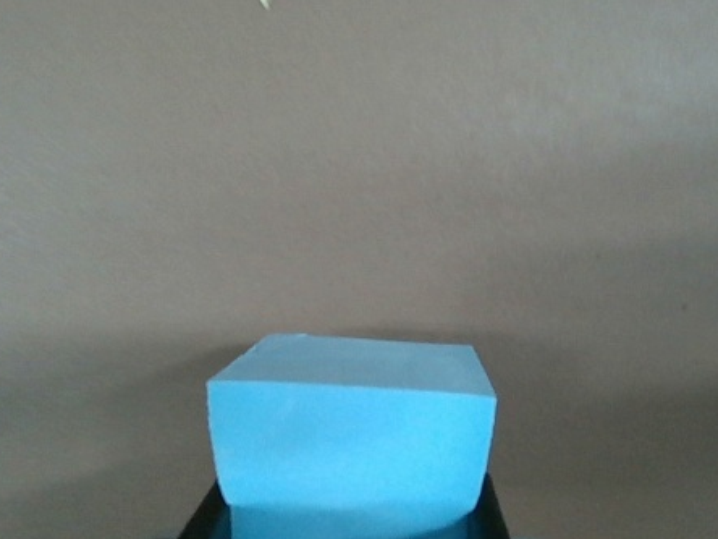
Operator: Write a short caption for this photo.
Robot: A light blue block at the bottom of the view, against a plain grey-brown surface.
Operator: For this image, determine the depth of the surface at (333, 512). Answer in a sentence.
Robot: The distance from the camera to the surface at (333, 512) is 13.6 centimeters.
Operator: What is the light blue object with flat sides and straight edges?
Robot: It looks like a plain blue block.
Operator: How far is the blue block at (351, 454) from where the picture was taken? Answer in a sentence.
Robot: The blue block at (351, 454) is at a depth of 13.4 centimeters.
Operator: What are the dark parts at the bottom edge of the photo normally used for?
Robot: They look like part of a gripper, which is used for grasping and holding objects.
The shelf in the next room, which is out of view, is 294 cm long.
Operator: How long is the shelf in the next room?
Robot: 294 cm
